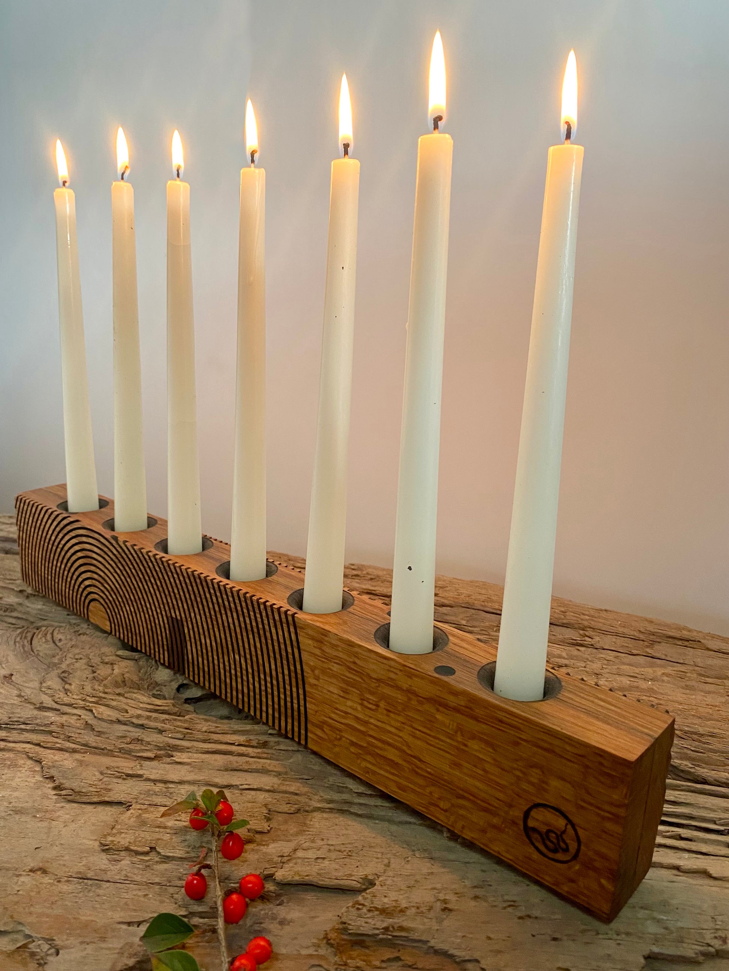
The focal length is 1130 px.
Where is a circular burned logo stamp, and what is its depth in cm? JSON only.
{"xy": [551, 833], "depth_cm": 48.7}
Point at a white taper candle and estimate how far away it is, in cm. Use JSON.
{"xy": [543, 430], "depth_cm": 47.6}
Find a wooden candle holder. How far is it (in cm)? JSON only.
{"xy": [380, 699], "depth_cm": 54.0}
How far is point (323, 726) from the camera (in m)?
0.574
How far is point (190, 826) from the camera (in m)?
0.531
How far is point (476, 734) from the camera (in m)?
0.503
